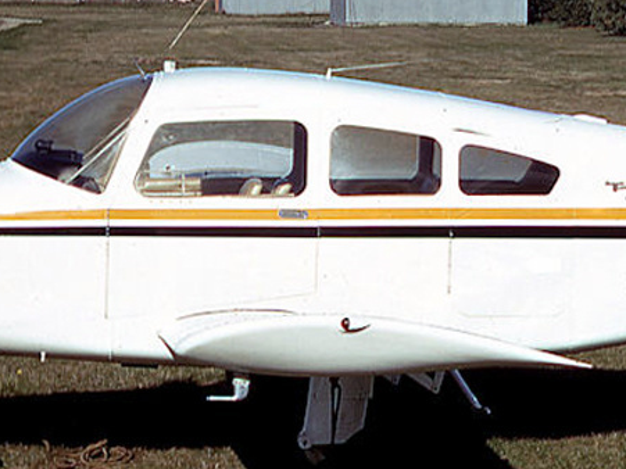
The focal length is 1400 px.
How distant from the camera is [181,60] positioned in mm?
45553

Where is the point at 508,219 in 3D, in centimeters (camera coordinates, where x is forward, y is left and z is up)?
(809, -114, 9)

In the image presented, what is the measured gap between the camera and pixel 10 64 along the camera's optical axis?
48.1 meters

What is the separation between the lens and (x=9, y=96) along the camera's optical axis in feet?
120

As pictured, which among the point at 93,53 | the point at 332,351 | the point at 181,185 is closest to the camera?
the point at 332,351

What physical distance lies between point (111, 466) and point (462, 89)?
30.5m

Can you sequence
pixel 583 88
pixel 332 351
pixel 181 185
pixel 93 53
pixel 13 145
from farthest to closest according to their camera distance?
1. pixel 93 53
2. pixel 583 88
3. pixel 13 145
4. pixel 181 185
5. pixel 332 351

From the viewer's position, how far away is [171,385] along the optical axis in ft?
37.2

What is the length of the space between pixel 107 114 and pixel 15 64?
134 feet

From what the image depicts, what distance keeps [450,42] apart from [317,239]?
58.5 m

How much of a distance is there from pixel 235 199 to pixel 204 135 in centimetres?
46

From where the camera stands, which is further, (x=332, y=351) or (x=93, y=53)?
(x=93, y=53)

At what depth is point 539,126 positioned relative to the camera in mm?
8266

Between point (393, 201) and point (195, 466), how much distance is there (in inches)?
96.9

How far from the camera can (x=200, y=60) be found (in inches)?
1803

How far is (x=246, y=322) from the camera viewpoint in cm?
711

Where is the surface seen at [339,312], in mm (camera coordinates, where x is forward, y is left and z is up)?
(8166, -157, -454)

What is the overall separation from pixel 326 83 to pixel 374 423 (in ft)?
9.32

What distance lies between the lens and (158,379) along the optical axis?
37.8 ft

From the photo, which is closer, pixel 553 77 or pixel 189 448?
pixel 189 448

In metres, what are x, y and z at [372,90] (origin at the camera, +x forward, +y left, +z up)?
(8.35, -0.36, 0.85)

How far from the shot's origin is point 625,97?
36480mm

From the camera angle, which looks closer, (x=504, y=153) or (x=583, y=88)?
(x=504, y=153)
